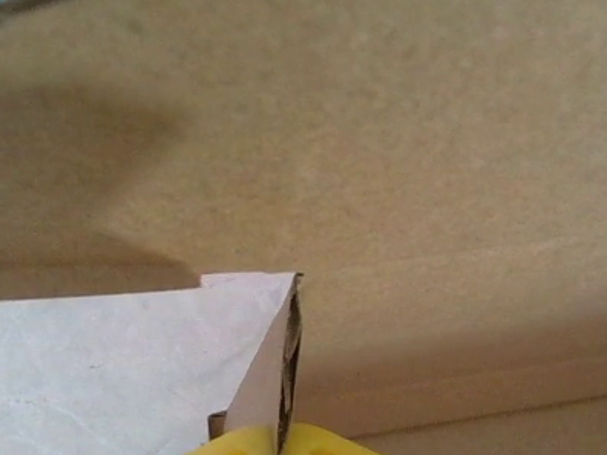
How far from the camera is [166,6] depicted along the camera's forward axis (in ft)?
0.148

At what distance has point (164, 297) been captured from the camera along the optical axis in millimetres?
289

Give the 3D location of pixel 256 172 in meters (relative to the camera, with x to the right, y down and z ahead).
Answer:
(-0.005, -0.006, 0.067)

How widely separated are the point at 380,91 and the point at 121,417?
238 mm

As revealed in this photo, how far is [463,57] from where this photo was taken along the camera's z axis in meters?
0.053

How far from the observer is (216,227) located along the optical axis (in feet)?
0.252

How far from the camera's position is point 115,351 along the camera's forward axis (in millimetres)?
270

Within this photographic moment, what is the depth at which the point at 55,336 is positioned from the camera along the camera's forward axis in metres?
0.267

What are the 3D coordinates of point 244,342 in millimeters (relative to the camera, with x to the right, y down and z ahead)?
(-28, 55, 286)

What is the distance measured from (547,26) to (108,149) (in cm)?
4.2

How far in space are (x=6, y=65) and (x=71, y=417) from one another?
0.236 metres

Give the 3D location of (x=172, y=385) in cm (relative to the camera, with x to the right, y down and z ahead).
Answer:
(-5.9, 7.1, 26.8)

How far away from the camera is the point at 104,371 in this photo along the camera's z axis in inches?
10.42

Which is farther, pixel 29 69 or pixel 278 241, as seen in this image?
pixel 278 241

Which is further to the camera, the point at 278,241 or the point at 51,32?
the point at 278,241

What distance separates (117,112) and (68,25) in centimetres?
1.0

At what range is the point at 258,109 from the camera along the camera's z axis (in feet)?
0.186

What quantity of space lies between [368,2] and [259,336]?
254 mm

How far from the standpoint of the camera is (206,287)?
0.974 feet
